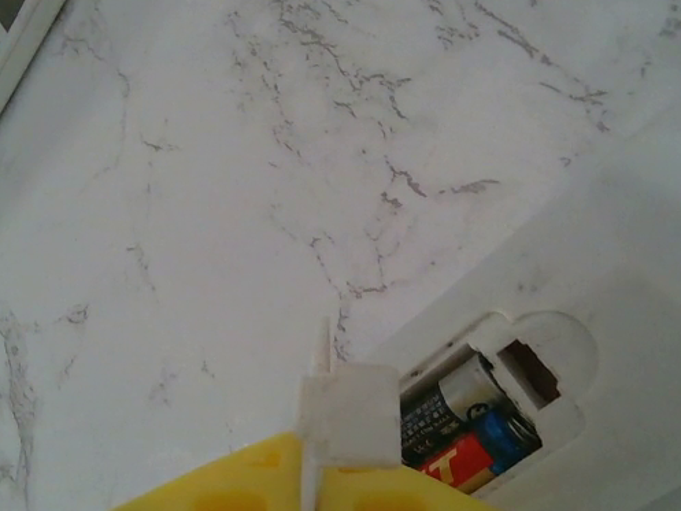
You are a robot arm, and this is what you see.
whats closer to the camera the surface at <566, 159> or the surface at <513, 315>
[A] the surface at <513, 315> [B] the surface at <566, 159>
A
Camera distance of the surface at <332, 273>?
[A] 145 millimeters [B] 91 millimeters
A
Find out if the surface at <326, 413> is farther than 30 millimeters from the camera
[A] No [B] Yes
B
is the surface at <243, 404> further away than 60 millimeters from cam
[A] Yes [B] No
A
